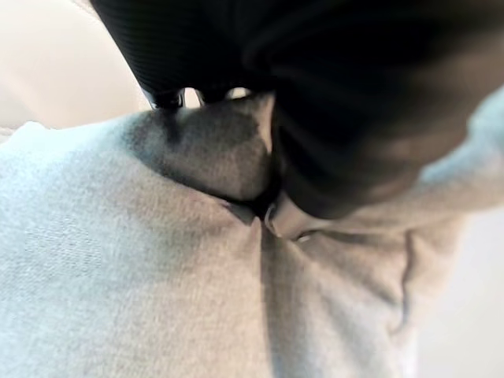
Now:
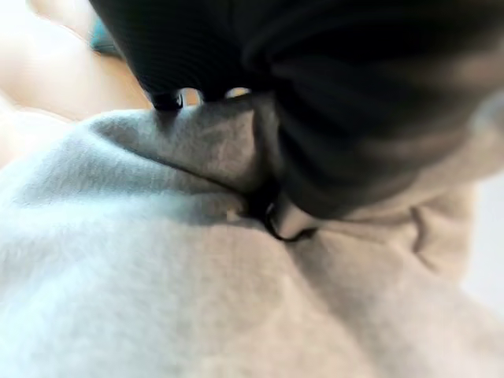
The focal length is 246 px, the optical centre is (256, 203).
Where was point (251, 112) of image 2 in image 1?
moved
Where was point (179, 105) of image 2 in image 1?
on the gripper
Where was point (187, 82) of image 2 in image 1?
on the gripper
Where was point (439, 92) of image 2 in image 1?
on the gripper
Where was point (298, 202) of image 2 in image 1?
on the gripper
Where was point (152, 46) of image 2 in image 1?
on the gripper
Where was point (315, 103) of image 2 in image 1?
on the gripper
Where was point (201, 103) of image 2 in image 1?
on the gripper
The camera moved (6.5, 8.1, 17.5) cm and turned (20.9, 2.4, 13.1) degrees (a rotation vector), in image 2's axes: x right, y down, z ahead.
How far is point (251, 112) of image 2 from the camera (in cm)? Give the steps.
Match in image 1: it moved, so can't triangulate
Depth by eye ≈ 8.7 cm
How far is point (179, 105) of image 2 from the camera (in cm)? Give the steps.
Match in image 1: it moves with the camera, so can't triangulate
Depth by eye ≈ 9.5 cm
